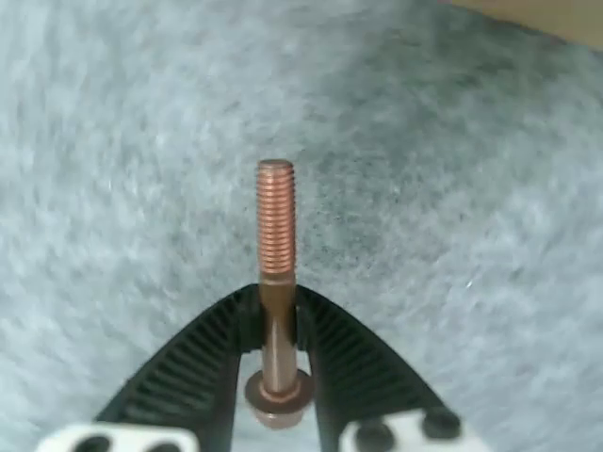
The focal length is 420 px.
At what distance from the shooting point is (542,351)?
0.651ft

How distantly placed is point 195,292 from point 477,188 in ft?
0.402

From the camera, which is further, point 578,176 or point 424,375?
point 424,375

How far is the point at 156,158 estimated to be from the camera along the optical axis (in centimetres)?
15.9

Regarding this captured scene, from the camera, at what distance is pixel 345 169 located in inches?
6.39

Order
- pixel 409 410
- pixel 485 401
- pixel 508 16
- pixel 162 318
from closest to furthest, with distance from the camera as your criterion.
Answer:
1. pixel 409 410
2. pixel 508 16
3. pixel 162 318
4. pixel 485 401

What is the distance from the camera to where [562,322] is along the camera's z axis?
0.192 meters

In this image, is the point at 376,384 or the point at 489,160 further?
the point at 489,160

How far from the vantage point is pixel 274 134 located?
0.513 ft

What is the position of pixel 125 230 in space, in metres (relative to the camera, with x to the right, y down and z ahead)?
(-0.069, 0.002, 0.169)

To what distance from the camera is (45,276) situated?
0.176 m

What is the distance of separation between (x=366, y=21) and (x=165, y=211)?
0.101 m

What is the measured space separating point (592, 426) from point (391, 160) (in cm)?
18.2

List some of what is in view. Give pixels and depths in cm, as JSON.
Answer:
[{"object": "copper bolt", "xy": [275, 236], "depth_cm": 11.6}]

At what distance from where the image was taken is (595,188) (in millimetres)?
168

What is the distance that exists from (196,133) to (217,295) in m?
0.069

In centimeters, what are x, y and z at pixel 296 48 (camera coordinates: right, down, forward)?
(-0.1, -6.1, 14.6)

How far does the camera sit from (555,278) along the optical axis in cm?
18.3
